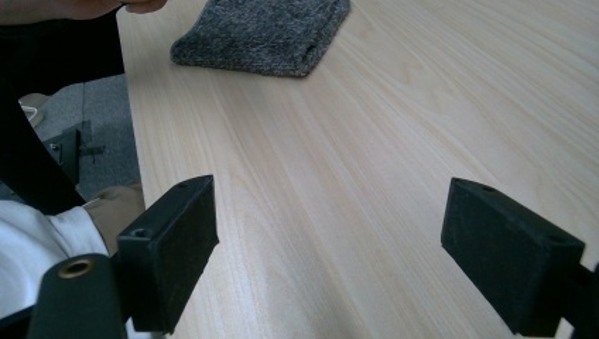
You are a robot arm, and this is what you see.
Distance (the surface at (x=173, y=76), the surface at (x=468, y=293)) (cm) ... 31.7
the surface at (x=538, y=126) distance from lens (cm) ... 22.2
the surface at (x=199, y=144) camera distance (cm) ... 26.0
nearest to cam (the surface at (x=173, y=76)|the surface at (x=177, y=144)) ... surface at (x=177, y=144)
distance between the surface at (x=199, y=144) and the surface at (x=310, y=300) (cm) ... 15.6
spatial distance the surface at (x=538, y=126) to the surface at (x=481, y=232) (cm) ... 19.4
depth reading for the surface at (x=468, y=293) (cm) ... 16.8
the surface at (x=481, y=232) distance from viewpoint (cm) ... 8.3
